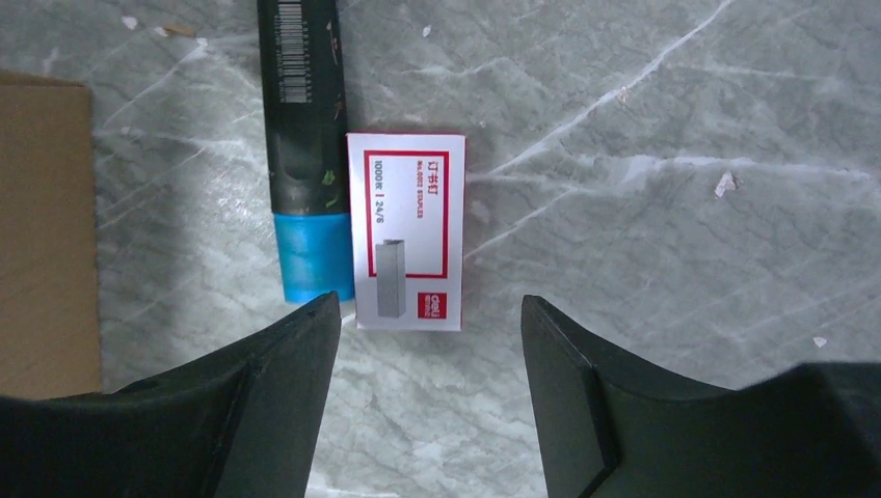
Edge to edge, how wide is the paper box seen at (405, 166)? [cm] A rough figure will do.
About 4 cm across.
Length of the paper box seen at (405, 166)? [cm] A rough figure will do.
It comes to about 7 cm.
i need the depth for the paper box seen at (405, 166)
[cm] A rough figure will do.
About 14 cm.
